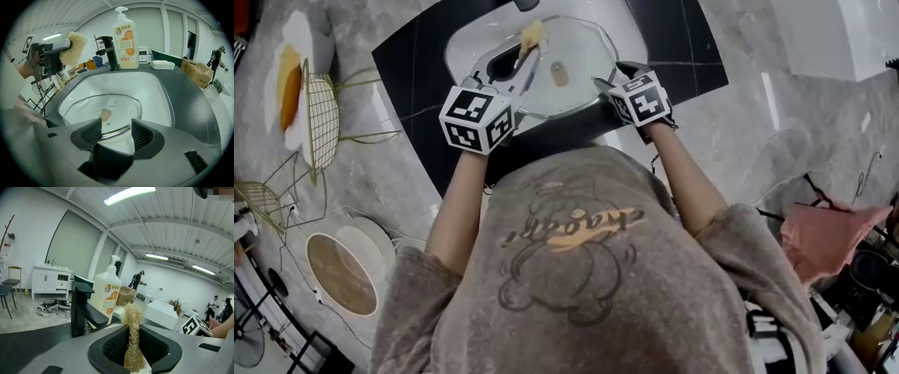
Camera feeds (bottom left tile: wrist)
Q1. How far from the camera would you say the straw-coloured loofah scrubber seen at [132, 339] is?
A1. 0.08 m

Q2. What is the depth value of the surface at [136, 333]?
A2. 0.08 m

Q3. Find the depth of the surface at [151, 285].
A3. 4.20 m

Q4. Distance of the surface at [126, 268] from the lens?
A4. 4.32 m

Q5. What margin of depth does the surface at [139, 303] have over the surface at [156, 231]?
A5. 1.40 m

Q6. Estimate depth: the surface at [178, 308].
A6. 2.65 m

Q7. Tell me the distance between the straw-coloured loofah scrubber seen at [132, 339] and the surface at [81, 260].
A7. 3.03 m

